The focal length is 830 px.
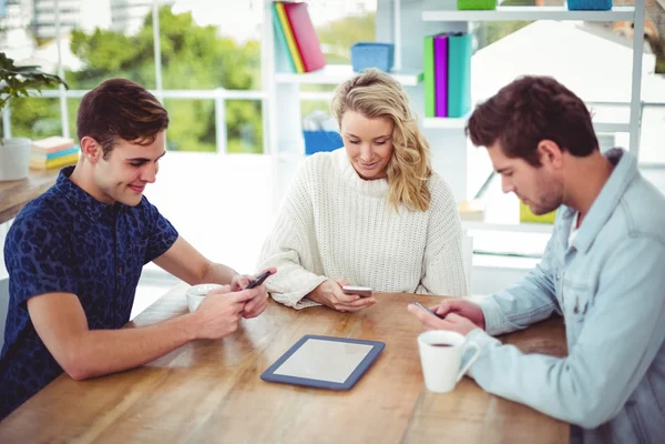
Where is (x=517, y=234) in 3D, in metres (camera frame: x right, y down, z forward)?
(0.92, 0.06, 4.12)

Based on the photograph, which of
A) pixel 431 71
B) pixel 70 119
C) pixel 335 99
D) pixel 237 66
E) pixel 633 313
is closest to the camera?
pixel 633 313

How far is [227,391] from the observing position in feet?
5.20

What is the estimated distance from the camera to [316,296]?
6.79 ft

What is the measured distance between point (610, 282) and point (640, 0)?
2.10 m

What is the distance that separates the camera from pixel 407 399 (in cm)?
154

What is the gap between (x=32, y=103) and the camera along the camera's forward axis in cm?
592

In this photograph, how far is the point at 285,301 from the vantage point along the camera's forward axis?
2074 mm

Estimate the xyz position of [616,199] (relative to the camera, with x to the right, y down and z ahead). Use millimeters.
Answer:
(532, -43, 1549)

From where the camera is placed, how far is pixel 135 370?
1.69 metres

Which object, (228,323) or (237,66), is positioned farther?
(237,66)

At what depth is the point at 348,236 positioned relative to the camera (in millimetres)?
2438

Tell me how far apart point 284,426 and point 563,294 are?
2.12ft

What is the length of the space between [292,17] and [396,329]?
2.17 m

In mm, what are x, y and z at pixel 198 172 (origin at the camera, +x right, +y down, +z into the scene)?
(-1002, -370, 6207)

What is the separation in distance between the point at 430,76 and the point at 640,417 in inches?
83.9

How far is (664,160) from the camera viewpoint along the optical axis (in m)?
3.83

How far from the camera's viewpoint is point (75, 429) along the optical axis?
145 cm

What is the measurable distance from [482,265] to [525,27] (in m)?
1.12

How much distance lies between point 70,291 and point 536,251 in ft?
9.06

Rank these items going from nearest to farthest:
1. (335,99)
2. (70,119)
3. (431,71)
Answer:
(335,99), (431,71), (70,119)

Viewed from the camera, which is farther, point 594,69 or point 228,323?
point 594,69

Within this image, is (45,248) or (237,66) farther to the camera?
(237,66)
